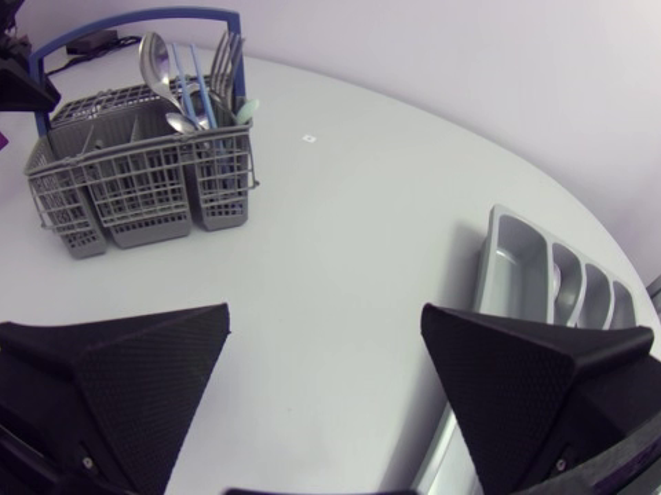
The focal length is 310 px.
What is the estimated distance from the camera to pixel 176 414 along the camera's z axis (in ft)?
0.215

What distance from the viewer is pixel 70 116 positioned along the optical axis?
0.759 ft

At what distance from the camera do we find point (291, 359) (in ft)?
0.838

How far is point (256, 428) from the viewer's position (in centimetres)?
21.4

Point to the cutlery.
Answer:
[197,83]

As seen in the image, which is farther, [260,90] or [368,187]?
[260,90]

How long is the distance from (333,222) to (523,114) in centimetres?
49.8

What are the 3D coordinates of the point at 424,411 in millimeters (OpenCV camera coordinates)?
(83, 146, 241)

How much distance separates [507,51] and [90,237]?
72.9 centimetres

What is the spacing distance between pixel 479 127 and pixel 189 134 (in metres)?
0.594

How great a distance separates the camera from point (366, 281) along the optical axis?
318mm

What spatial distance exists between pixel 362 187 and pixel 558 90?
0.481 metres

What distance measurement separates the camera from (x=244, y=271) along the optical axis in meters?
0.301

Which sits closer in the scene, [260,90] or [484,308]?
[484,308]

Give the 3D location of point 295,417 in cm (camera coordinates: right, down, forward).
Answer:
(-2.8, 13.7, 22.5)

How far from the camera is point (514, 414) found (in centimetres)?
5.3

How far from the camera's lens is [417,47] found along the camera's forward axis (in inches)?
20.67
